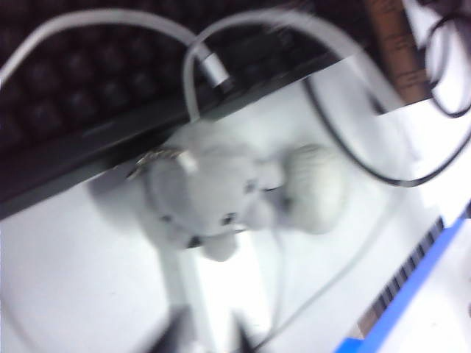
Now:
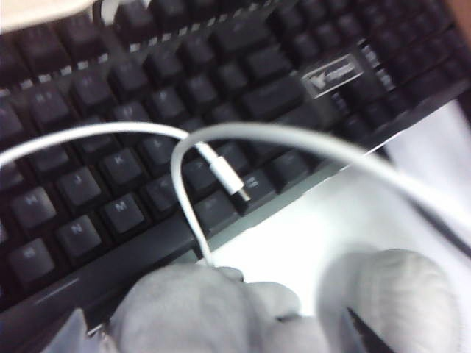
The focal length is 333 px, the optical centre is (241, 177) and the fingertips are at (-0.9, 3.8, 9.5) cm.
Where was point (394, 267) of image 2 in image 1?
[310, 151]
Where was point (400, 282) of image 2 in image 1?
[314, 159]
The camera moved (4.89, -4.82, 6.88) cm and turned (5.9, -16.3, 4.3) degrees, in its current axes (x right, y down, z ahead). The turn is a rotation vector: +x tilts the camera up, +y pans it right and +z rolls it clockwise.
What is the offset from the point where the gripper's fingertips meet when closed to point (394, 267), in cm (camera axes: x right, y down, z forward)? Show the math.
Same point in image 1: (310, 151)
Lens distortion: small
Without the rotation = (310, 151) rotated by (-5.9, 16.3, -4.3) degrees = (416, 175)
Shift in y = 175 - 267 = -92 px
Pixels from centre = 175 - 177 = -2 px
Depth = (focal length * move down - pixels from centre * move ahead) / shift = (333 * (-4.82) - (-2) * 6.88) / (-92) = (-1605.06 - (-13.76)) / (-92) = -1591.3 / (-92) = 17.3 cm
Right of the camera = (x - centre x) * depth / focal length = (394 - 241) * 17.3 / 333 = 7.9 cm
Down from the camera = (y - centre y) * depth / focal length = (267 - 177) * 17.3 / 333 = 4.7 cm
Offset = (right, down, depth) - fingertips = (7.9, 4.7, 17.3) - (-0.9, 3.8, 9.5) = (8.8, 0.9, 7.8) cm
If I closed now, would that point be between the fingertips? no
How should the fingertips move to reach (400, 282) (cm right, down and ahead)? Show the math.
Same point in image 1: (314, 159)
Lens distortion: small
Without the rotation = (314, 159) rotated by (-5.9, 16.3, -4.3) degrees = (422, 184)
Shift in y = 184 - 282 = -98 px
Pixels from centre = 184 - 177 = 7 px
Depth = (focal length * move down - pixels from centre * move ahead) / shift = (333 * (-4.82) - 7 * 6.88) / (-98) = (-1605.06 - 48.16) / (-98) = -1653.22 / (-98) = 16.9 cm
Right of the camera = (x - centre x) * depth / focal length = (400 - 241) * 16.9 / 333 = 8.1 cm
Down from the camera = (y - centre y) * depth / focal length = (282 - 177) * 16.9 / 333 = 5.3 cm
Offset = (right, down, depth) - fingertips = (8.1, 5.3, 16.9) - (-0.9, 3.8, 9.5) = (9.0, 1.5, 7.4) cm
If I closed now, would that point be between the fingertips? no
